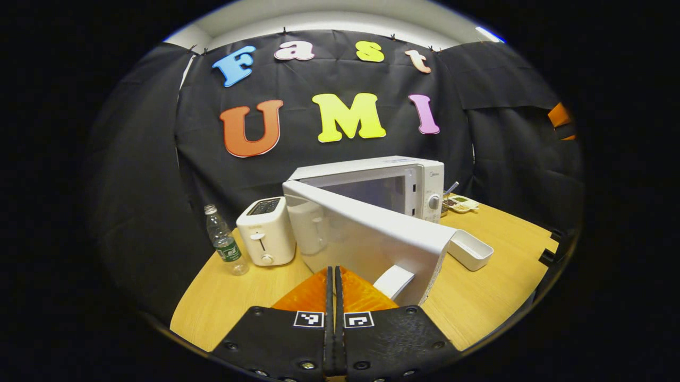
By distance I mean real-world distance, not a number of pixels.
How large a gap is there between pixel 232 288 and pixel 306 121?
2.543 feet

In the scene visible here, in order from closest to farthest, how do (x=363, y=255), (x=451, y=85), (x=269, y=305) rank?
(x=363, y=255) < (x=269, y=305) < (x=451, y=85)

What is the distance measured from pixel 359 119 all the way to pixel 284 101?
1.252ft

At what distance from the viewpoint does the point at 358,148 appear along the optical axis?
79.7cm

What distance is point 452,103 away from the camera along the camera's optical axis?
2.507ft

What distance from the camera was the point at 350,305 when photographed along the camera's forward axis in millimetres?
80

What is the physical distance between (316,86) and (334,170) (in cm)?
61.8

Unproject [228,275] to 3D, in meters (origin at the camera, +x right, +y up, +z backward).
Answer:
(-0.295, -0.253, -0.340)

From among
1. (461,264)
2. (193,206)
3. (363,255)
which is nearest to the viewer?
(363,255)

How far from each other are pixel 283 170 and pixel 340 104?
464 millimetres

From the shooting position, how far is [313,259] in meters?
0.299

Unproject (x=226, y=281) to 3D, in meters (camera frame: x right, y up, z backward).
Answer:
(-0.288, -0.262, -0.311)

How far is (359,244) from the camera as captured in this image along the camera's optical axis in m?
0.158

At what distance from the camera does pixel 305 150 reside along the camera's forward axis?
740 mm

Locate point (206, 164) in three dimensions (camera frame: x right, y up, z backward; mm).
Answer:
(-605, 150, -604)

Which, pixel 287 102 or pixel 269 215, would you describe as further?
pixel 287 102

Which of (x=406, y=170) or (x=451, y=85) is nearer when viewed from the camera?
(x=406, y=170)

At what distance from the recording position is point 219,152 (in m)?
0.618

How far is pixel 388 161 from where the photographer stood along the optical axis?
0.452 meters

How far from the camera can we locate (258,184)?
70.3 centimetres

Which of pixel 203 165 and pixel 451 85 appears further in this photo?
pixel 451 85

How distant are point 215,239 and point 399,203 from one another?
489 mm

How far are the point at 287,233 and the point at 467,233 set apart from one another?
1.568ft
